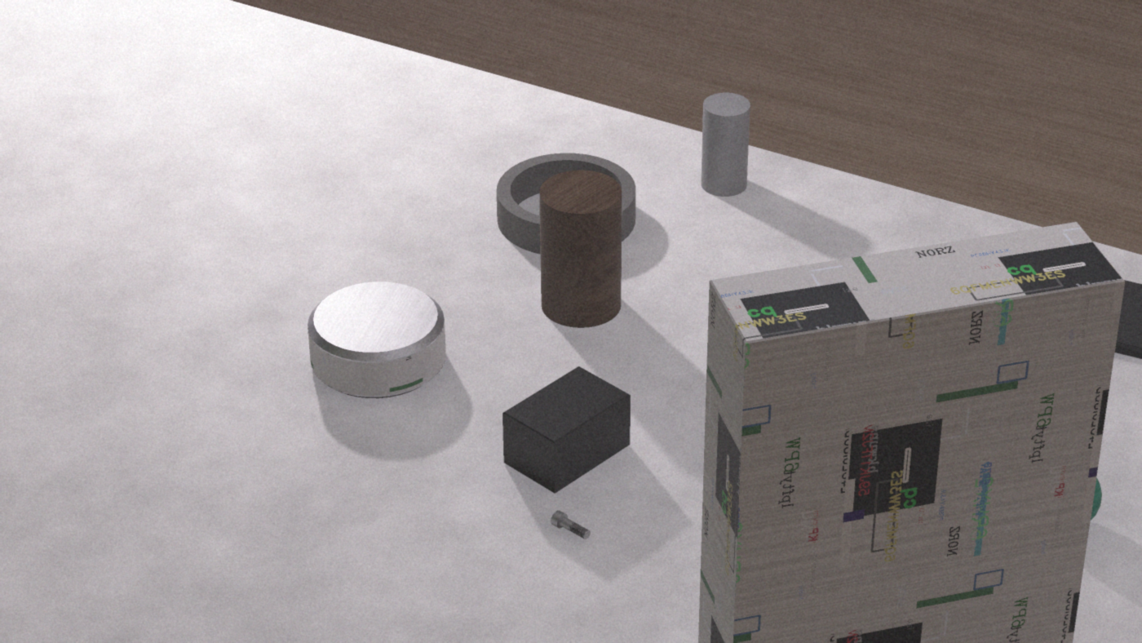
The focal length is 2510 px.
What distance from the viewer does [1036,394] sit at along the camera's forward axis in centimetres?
117.2

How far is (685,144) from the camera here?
1.79m

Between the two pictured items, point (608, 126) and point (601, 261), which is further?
point (608, 126)

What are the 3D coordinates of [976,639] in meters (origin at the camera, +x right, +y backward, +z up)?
(0.202, -1.253, -0.159)

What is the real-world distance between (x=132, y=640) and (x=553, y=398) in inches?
11.26

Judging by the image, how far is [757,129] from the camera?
3379 millimetres

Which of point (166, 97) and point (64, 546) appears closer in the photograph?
point (64, 546)

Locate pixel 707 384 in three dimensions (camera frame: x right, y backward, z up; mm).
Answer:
(64, -1181, -30)

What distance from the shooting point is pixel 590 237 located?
1.57 m

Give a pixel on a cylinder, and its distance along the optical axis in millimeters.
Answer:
[581,248], 1573 millimeters

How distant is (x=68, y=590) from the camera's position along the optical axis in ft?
4.60

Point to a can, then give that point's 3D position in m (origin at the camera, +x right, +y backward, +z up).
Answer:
[377, 339], at (-0.119, -1.538, -0.011)

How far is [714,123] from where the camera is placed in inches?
67.19

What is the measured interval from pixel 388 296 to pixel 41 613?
1.034 ft

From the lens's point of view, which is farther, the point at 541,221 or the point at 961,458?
the point at 541,221

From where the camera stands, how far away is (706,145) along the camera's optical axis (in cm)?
172.2

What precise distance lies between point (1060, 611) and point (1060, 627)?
0.037 ft

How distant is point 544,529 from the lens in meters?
1.44

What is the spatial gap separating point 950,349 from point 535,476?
0.39m
